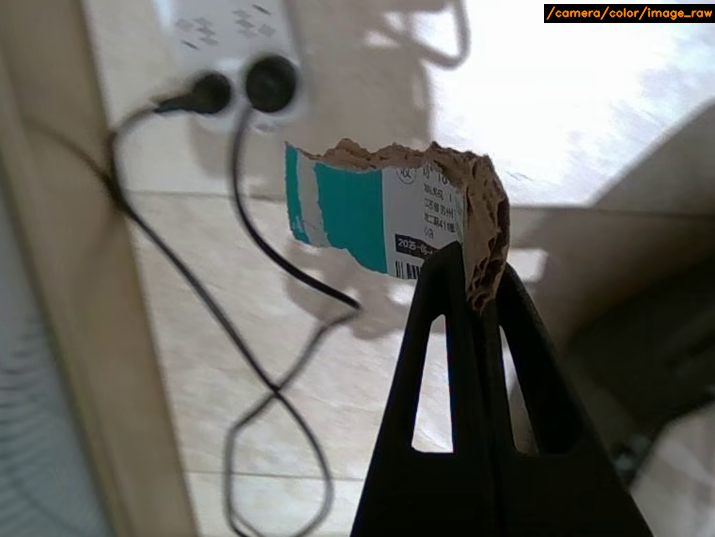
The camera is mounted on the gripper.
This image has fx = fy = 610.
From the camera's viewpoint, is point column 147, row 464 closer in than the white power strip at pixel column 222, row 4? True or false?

False

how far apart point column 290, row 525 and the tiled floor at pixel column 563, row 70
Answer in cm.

58.9

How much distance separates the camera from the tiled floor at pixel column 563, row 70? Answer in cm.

46.7

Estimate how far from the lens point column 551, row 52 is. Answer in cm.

46.3

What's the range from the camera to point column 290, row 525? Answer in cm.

73.6

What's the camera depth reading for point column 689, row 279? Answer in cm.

48.5

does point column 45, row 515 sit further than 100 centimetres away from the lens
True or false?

False

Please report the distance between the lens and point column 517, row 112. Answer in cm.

48.6

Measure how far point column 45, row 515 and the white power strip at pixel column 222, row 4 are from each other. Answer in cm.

41.1

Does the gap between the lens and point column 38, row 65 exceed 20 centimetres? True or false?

True

